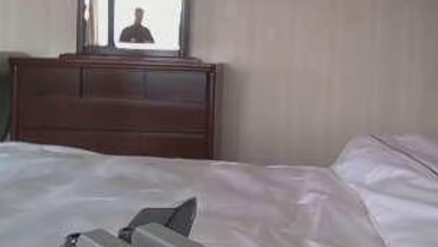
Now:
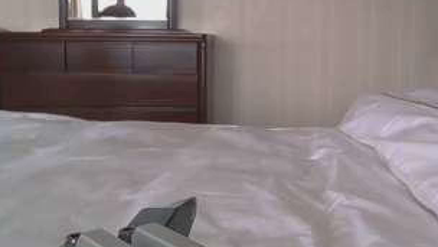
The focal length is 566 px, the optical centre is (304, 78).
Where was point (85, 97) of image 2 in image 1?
[98, 121]
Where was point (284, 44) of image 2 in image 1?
[291, 73]
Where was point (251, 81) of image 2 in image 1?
[258, 108]
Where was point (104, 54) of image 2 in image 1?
[118, 79]
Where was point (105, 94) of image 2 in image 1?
[117, 119]
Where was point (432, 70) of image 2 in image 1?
[435, 102]
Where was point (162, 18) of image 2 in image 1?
[174, 46]
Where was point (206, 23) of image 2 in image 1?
[216, 53]
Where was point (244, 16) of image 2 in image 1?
[253, 46]
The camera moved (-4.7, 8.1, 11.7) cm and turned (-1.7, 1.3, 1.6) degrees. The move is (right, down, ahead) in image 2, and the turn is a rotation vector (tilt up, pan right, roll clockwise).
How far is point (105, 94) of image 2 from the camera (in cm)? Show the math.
Same point in image 1: (117, 119)
Lens distortion: small
Corrected for the turn = (117, 119) rotated by (1.7, -1.3, -1.6) degrees = (104, 108)
Parallax in y = 108 - 94 = 14 px
Pixels from centre = 108 - 78 = 30 px
Depth = (focal length · move down - pixels from centre · move ahead) / parallax = (566 · 8.1 - 30 · 11.7) / 14 = (4584.6 - 351) / 14 = 4233.6 / 14 = 302.4 cm
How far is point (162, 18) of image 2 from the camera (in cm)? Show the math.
Same point in image 1: (174, 46)
Lens distortion: small
Corrected for the turn = (174, 46) rotated by (1.7, -1.3, -1.6) degrees = (159, 33)
Parallax in y = 33 - 18 = 15 px
Pixels from centre = 33 - 78 = -45 px
Depth = (focal length · move down - pixels from centre · move ahead) / parallax = (566 · 8.1 - (-45) · 11.7) / 15 = (4584.6 - (-526.5)) / 15 = 5111.1 / 15 = 340.7 cm
